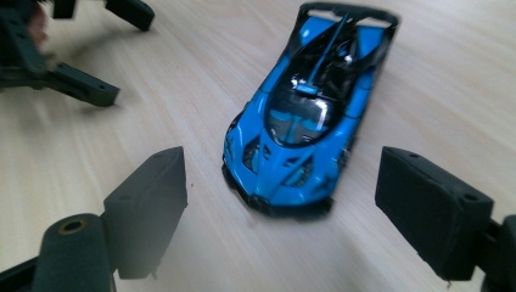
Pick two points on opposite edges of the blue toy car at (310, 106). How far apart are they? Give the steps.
True span ≈ 6.0 cm
Edge pixels: (260, 87), (358, 124)
Span in the image = sqrt((358 - 260)^2 + (124 - 87)^2) = 105 px
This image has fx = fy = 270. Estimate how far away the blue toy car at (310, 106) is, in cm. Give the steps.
Depth = focal length * true span / span in the image = 270 * 6.0 / 105 = 15.4 cm
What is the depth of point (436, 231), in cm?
7.0
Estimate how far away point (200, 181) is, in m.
0.165
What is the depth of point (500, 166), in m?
0.145
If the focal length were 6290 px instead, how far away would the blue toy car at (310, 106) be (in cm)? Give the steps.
Depth = focal length * true span / span in the image = 6290 * 6.0 / 105 = 359.4 cm
